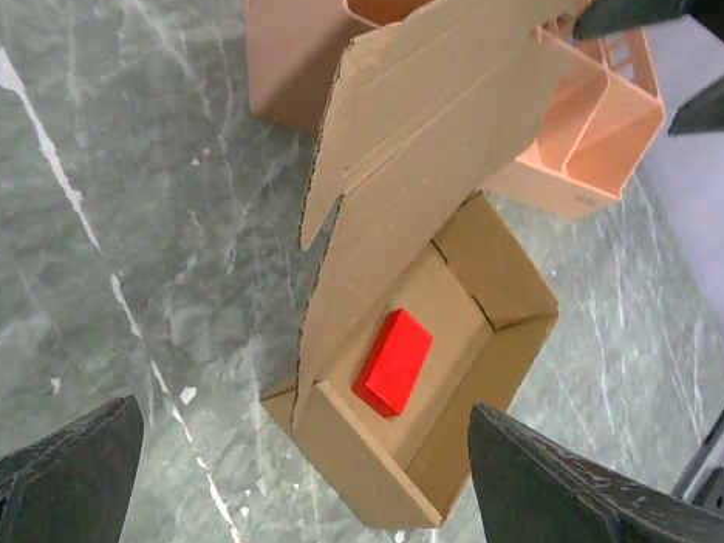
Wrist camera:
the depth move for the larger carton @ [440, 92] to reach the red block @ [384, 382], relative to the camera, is farther
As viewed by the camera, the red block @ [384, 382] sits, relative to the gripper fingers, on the right.
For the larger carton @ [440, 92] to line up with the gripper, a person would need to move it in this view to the left.
